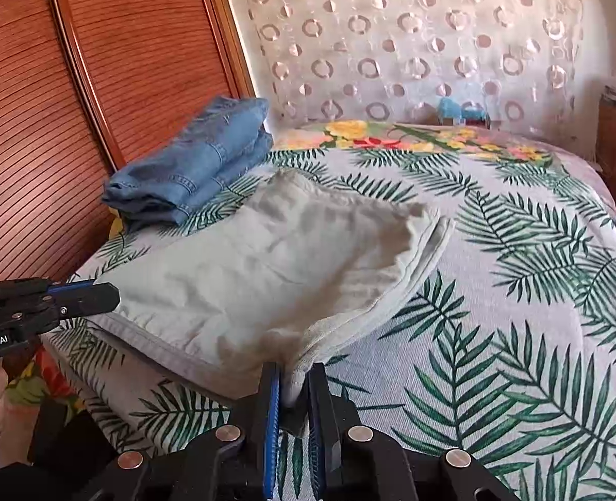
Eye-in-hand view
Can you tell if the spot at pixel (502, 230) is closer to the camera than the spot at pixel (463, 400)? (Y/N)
N
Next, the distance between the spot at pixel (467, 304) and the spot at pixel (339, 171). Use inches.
10.9 inches
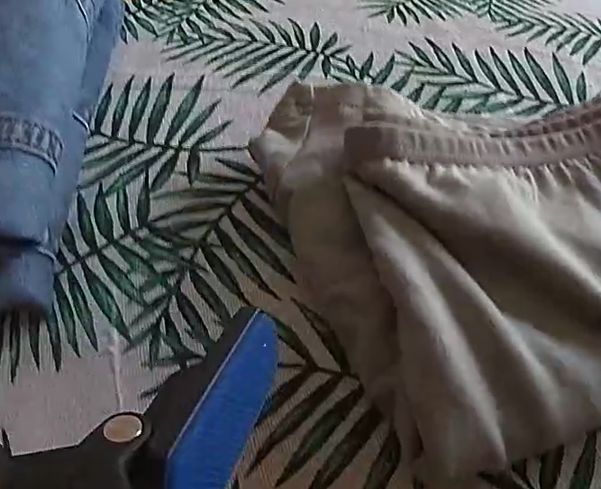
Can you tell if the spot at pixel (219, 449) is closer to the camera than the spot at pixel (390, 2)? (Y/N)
Y
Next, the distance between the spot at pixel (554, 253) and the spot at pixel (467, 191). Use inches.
1.3 inches
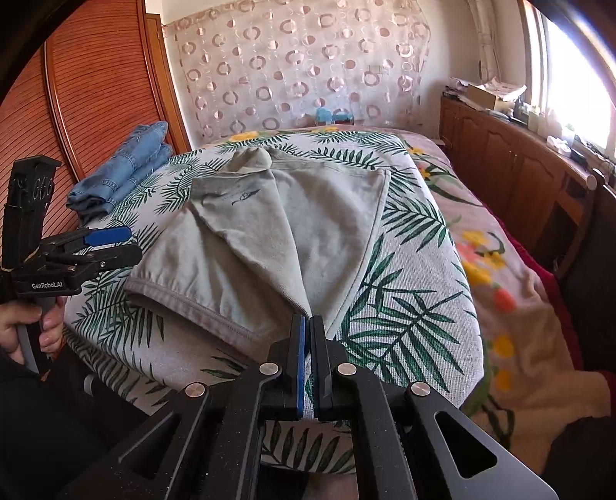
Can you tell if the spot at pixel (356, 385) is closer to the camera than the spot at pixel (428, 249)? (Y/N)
Y
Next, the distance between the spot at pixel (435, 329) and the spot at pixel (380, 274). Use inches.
2.3 inches
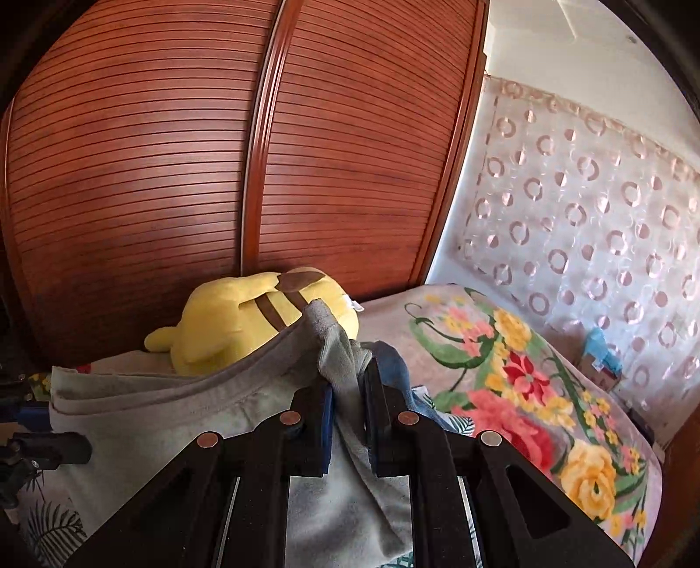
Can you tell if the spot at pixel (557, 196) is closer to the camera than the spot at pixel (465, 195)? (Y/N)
Y
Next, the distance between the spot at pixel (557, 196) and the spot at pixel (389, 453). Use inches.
72.1 inches
